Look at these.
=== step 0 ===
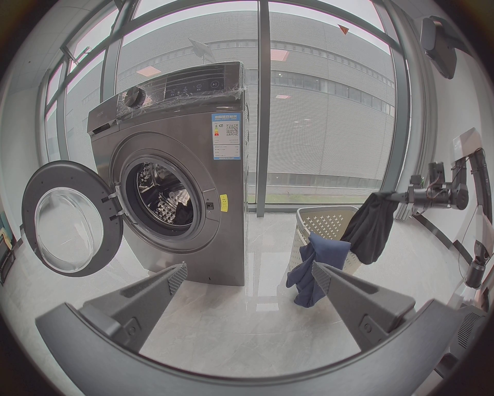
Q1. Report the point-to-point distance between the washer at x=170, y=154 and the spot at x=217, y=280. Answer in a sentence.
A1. Taking depth into account, the washer at x=170, y=154 and the spot at x=217, y=280 are 22.3 in apart.

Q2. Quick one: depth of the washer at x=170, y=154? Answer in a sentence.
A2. The washer at x=170, y=154 sits 12.8 in from the camera.

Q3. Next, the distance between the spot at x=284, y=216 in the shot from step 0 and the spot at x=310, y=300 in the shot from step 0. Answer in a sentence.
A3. A string stretched from the spot at x=284, y=216 in the shot from step 0 to the spot at x=310, y=300 in the shot from step 0 would measure 30.8 in.

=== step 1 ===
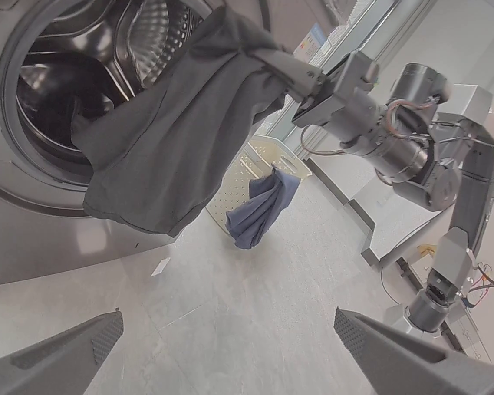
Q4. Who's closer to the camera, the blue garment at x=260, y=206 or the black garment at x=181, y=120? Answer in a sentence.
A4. Of the blue garment at x=260, y=206 and the black garment at x=181, y=120, nearest the camera position is the black garment.

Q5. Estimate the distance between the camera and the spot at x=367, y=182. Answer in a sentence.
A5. The spot at x=367, y=182 has a depth from the camera of 89.3 in.

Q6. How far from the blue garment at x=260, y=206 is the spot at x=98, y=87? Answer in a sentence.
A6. As the crow flies, the spot at x=98, y=87 to the blue garment at x=260, y=206 is 23.6 in.

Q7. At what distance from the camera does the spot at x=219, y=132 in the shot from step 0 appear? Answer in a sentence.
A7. The spot at x=219, y=132 in the shot from step 0 sits 11.3 in from the camera.

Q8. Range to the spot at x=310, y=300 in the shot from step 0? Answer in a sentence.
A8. The camera is separated from the spot at x=310, y=300 in the shot from step 0 by 16.4 in.

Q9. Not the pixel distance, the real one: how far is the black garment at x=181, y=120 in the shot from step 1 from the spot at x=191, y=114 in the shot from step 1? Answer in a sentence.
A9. The vector from the black garment at x=181, y=120 in the shot from step 1 to the spot at x=191, y=114 in the shot from step 1 has a length of 0.4 in.

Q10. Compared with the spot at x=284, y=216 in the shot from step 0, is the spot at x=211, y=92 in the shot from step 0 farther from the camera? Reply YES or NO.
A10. NO.

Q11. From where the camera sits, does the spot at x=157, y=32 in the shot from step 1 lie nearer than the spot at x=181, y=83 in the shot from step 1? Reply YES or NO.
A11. NO.

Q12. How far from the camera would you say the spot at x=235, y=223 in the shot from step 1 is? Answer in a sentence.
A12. The distance from the camera to the spot at x=235, y=223 in the shot from step 1 is 31.8 in.

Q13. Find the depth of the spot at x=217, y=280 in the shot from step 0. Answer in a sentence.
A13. The spot at x=217, y=280 in the shot from step 0 appears at a camera distance of 22.1 in.

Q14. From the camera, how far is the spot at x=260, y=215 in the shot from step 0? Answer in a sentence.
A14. The spot at x=260, y=215 in the shot from step 0 appears at a camera distance of 45.2 in.

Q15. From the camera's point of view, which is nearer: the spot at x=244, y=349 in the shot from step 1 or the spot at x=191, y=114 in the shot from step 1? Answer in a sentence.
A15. The nearer to the camera, of the spot at x=244, y=349 in the shot from step 1 and the spot at x=191, y=114 in the shot from step 1, is the spot at x=191, y=114 in the shot from step 1.

